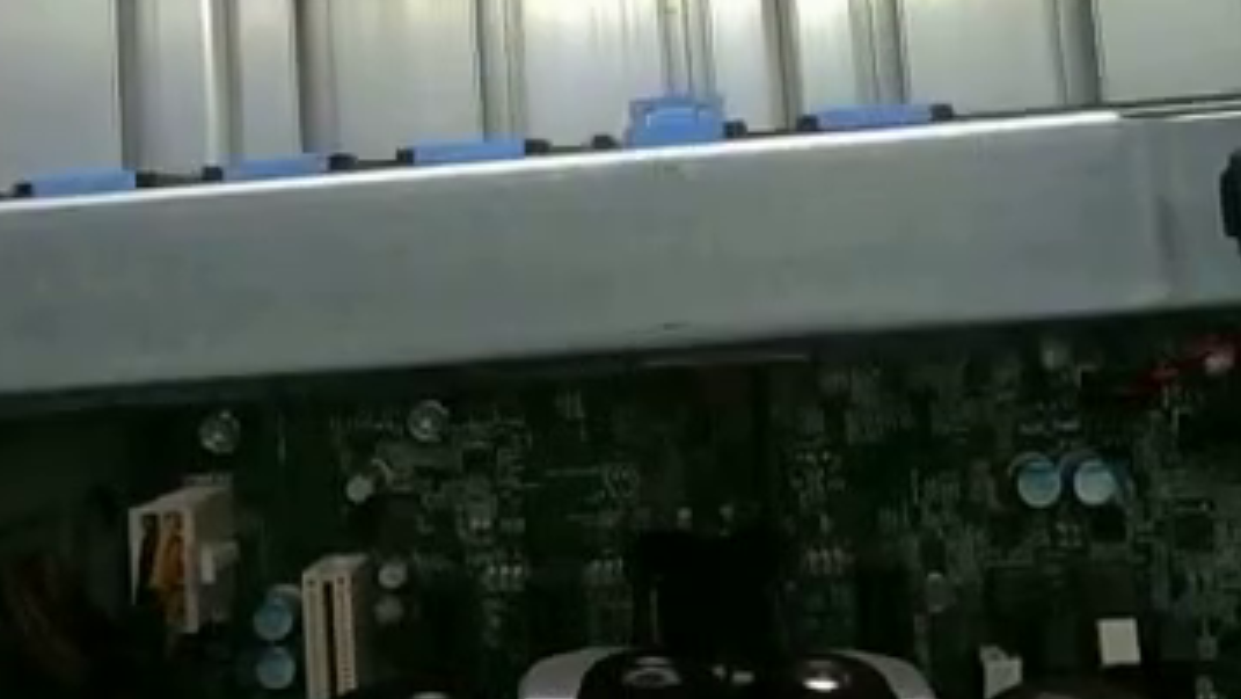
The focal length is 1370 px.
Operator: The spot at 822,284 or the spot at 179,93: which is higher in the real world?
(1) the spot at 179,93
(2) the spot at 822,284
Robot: (2) the spot at 822,284
